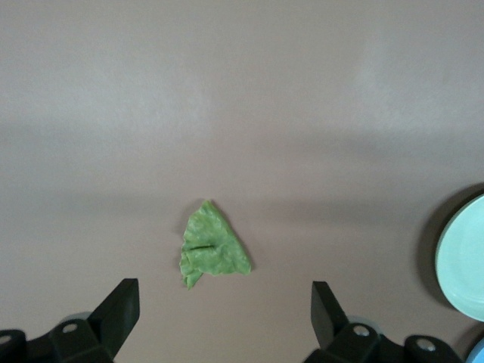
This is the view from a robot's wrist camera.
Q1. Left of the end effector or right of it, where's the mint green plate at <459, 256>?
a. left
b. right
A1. b. right

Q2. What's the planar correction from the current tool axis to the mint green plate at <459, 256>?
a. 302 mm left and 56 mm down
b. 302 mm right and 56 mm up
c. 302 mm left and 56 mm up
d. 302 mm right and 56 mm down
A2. d. 302 mm right and 56 mm down

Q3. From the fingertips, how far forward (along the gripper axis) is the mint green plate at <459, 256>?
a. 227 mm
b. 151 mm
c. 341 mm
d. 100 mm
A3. a. 227 mm

